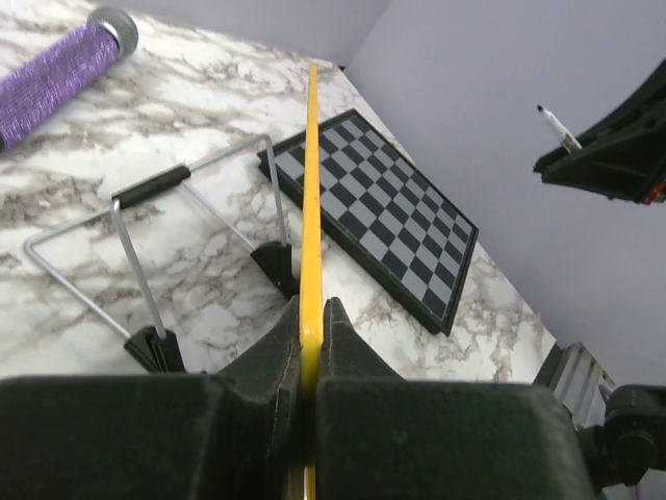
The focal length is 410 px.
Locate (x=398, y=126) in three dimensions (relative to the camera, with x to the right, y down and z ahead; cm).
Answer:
(13.3, -27.5, 87.3)

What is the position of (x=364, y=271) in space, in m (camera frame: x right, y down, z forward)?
(0.035, 0.020, 0.502)

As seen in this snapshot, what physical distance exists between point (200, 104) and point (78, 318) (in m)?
0.323

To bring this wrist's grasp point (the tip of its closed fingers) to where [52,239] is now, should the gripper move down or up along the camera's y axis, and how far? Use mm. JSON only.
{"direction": "up", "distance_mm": 31}

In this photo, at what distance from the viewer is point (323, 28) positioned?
2.572 feet

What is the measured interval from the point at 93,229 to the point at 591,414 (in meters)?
0.710

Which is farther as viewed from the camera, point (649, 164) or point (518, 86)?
point (518, 86)

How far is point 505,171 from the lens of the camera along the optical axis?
2.484ft

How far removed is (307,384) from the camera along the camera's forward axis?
0.088m

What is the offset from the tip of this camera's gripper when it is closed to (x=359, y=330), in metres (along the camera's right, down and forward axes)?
(0.032, 0.062, 0.287)

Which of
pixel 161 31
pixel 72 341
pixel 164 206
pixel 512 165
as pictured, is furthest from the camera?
pixel 512 165

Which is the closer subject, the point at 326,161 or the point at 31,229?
the point at 31,229

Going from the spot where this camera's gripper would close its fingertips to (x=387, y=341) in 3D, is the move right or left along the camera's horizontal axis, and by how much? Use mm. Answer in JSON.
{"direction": "right", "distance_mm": 64}

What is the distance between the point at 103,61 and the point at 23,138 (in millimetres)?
120

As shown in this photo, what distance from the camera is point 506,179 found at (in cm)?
75.9

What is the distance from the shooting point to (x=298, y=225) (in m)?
0.480

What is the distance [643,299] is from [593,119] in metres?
0.307

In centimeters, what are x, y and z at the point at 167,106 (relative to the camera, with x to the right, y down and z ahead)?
(-19.4, -17.0, 46.6)

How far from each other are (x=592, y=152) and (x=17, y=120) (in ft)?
1.471

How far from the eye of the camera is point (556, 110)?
0.687 metres

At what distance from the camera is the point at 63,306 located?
0.278 meters

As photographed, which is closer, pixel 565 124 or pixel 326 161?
pixel 326 161

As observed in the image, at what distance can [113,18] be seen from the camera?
0.424m

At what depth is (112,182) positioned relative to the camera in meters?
0.361

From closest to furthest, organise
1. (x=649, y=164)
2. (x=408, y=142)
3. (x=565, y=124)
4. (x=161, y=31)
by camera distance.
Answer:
1. (x=649, y=164)
2. (x=161, y=31)
3. (x=565, y=124)
4. (x=408, y=142)

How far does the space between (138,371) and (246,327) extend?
0.096 meters

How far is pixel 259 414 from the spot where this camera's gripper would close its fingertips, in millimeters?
104
